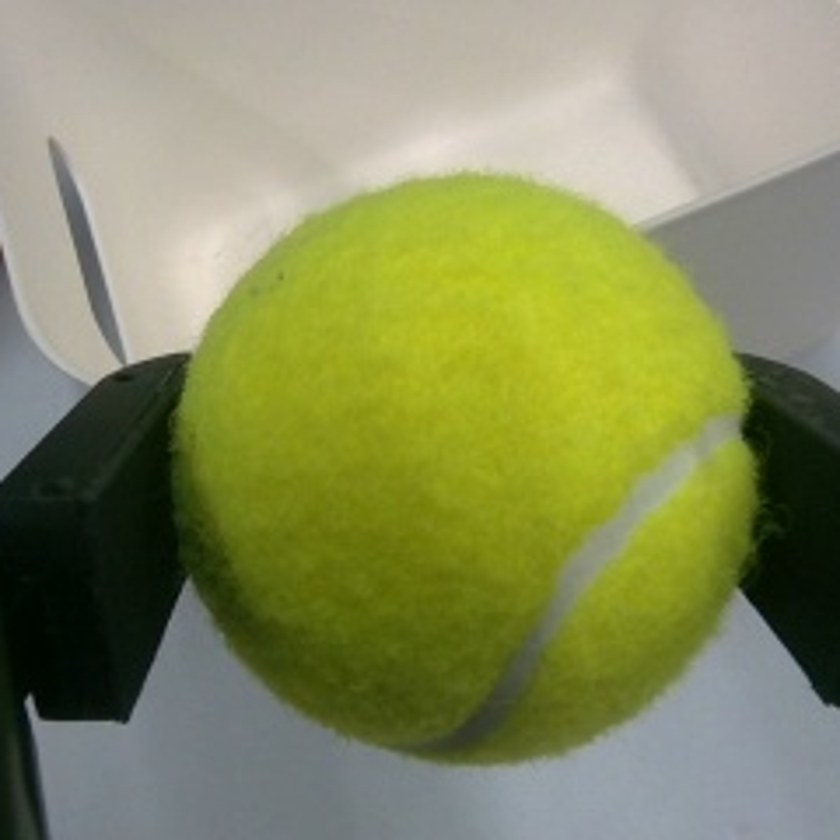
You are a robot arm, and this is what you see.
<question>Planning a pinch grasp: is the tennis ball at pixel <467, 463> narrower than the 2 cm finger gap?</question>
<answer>No</answer>
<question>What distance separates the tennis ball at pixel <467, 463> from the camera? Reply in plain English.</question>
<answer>Approximately 6.7 cm.</answer>
